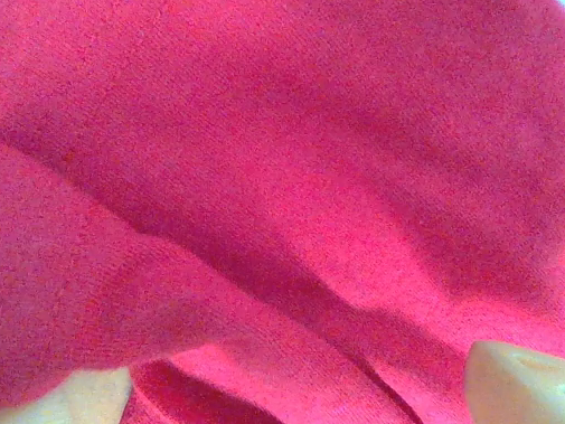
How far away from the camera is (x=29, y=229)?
0.078 meters

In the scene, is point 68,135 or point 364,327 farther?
point 364,327

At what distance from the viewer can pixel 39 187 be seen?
0.081 metres

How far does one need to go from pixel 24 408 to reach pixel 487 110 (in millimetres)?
109

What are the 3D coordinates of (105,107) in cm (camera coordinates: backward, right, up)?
(-8.7, -3.5, 2.1)

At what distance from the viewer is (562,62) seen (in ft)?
0.340

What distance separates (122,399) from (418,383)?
0.227ft

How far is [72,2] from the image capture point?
83 millimetres

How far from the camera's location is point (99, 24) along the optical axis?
0.084 metres

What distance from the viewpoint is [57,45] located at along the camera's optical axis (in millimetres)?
83

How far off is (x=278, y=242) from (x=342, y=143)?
0.027 meters

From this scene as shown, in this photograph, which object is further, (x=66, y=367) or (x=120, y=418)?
(x=120, y=418)

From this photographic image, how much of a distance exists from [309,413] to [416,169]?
62mm

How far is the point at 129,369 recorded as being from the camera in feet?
0.309

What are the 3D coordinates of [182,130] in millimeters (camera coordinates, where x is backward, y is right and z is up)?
(-91, -21, 17)

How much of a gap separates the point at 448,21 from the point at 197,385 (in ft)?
0.330

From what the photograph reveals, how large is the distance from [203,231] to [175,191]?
0.010m

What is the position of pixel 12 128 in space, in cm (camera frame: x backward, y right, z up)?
(-8.3, -5.1, 1.6)

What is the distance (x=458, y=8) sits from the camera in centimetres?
9.7

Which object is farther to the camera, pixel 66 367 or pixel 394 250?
pixel 394 250

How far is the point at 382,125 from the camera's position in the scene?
0.099 m
